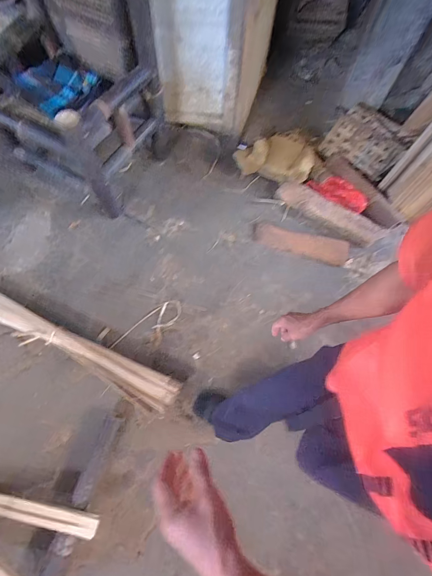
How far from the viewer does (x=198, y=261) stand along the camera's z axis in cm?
127.7

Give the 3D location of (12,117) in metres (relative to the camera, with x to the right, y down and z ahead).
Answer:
(-0.814, -0.681, 1.102)

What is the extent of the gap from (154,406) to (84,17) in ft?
4.78

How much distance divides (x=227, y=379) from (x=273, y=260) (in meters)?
0.58

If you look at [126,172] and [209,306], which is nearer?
[209,306]

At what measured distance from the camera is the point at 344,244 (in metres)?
1.32

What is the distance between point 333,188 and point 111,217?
43.64 inches

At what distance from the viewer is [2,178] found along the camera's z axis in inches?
53.27

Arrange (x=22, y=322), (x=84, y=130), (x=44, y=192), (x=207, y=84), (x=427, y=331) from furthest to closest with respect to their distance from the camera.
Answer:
(x=44, y=192) > (x=207, y=84) > (x=22, y=322) > (x=84, y=130) > (x=427, y=331)

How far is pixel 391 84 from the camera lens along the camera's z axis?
5.279 ft

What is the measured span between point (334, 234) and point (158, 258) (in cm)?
85.6

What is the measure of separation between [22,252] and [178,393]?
1.00m

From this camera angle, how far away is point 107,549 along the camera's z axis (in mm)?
882

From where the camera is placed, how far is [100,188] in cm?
125.5

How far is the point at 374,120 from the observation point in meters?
1.49

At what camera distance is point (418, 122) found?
4.568 feet

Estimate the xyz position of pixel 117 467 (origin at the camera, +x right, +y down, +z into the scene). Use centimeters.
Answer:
(-34.7, 63.1, 96.6)

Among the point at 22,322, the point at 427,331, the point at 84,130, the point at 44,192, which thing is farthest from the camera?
the point at 44,192

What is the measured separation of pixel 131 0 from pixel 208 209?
768mm

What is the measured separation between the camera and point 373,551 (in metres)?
0.90

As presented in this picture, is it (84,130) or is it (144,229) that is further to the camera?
(144,229)

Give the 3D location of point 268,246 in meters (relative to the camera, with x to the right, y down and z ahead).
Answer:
(0.248, -0.197, 1.307)

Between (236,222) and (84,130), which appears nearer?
(84,130)
